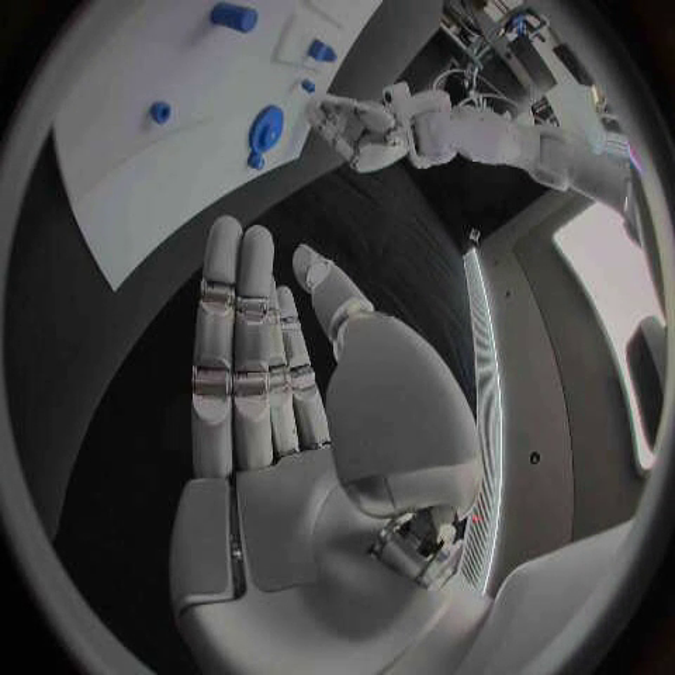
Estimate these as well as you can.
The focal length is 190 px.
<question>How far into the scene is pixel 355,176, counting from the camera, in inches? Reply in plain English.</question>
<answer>In camera coordinates, pixel 355,176 has a depth of 54.7 inches.</answer>
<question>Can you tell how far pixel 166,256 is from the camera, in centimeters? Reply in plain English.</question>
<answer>The distance from the camera to pixel 166,256 is 18.8 centimeters.</answer>
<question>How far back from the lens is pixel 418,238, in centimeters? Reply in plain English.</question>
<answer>The distance between the lens and pixel 418,238 is 170.6 centimeters.</answer>
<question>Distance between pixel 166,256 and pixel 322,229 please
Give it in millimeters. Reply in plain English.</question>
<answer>A string stretched from pixel 166,256 to pixel 322,229 would measure 919 millimeters.</answer>
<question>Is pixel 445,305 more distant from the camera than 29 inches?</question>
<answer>yes</answer>
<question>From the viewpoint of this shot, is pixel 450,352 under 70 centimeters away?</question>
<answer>no</answer>
